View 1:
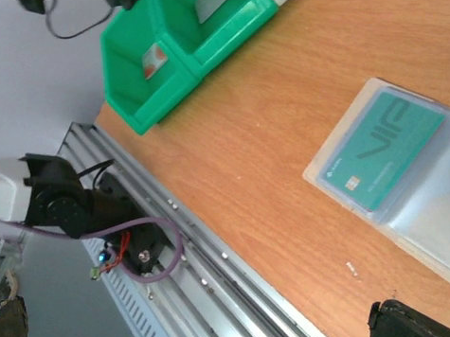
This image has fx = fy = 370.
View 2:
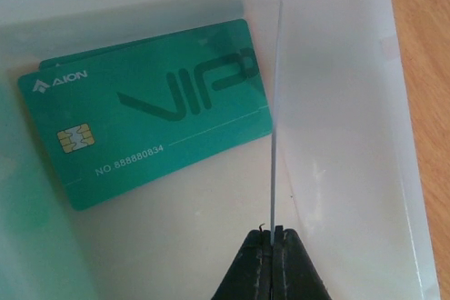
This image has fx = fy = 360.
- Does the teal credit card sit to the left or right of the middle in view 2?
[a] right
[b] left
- b
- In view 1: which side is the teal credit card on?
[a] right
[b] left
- a
